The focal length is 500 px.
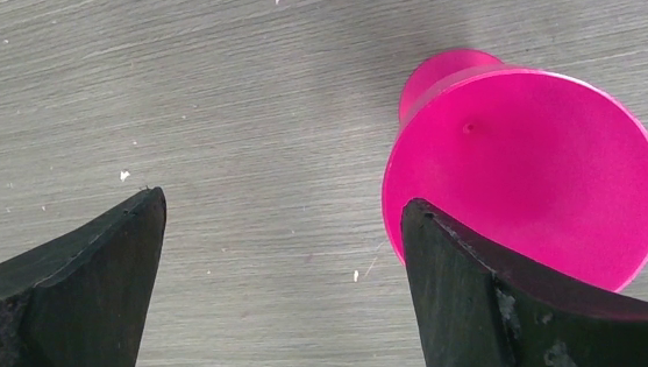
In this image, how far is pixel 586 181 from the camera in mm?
165

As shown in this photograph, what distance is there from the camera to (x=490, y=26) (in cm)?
29.7

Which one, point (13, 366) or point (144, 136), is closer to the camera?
point (13, 366)

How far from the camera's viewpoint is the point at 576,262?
0.17 meters

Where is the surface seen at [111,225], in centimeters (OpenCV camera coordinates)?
(-4.7, 0.9, 11.0)

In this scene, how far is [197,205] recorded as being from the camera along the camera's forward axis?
0.37 metres

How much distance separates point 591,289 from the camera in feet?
0.27

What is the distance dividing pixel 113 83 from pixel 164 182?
8.0 cm

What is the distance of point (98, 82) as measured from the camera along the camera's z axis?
34.7 centimetres

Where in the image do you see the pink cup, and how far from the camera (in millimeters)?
[526,168], 169 millimeters

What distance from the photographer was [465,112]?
160mm

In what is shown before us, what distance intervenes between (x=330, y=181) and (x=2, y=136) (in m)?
0.26

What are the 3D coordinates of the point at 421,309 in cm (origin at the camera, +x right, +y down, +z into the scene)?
(2.4, 3.1, 13.0)

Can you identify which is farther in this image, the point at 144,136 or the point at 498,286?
the point at 144,136

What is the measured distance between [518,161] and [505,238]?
27 mm

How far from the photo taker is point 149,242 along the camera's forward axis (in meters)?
0.13

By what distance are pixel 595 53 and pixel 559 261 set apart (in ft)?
0.58

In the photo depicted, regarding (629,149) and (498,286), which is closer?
(498,286)
